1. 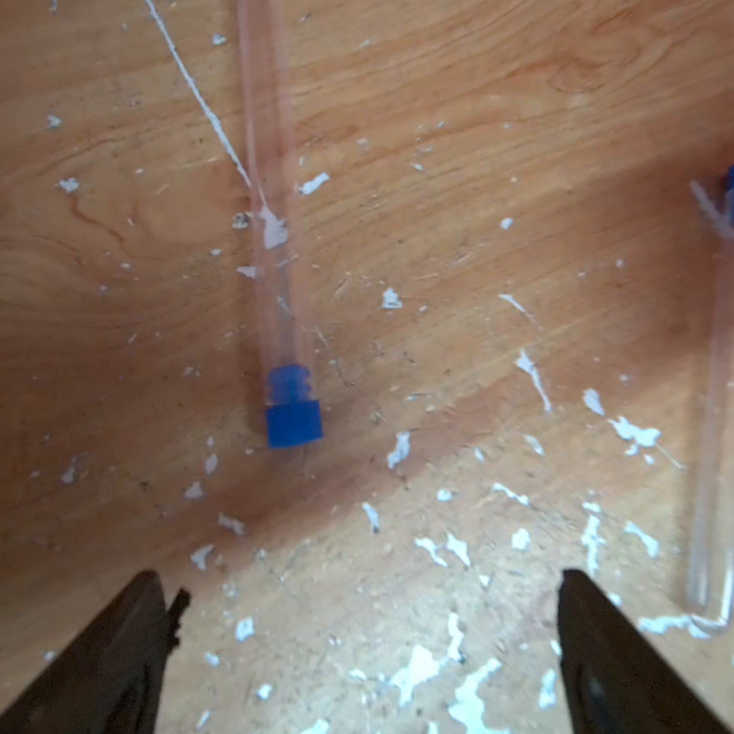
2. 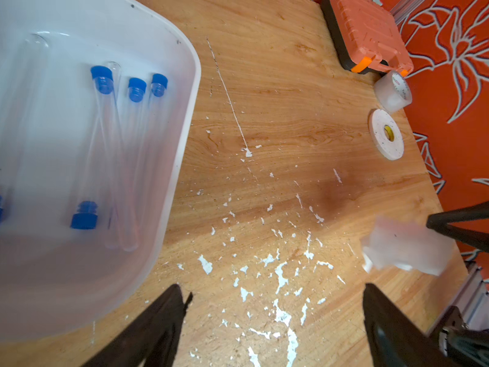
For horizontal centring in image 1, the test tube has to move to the left.
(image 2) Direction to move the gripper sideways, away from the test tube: right.
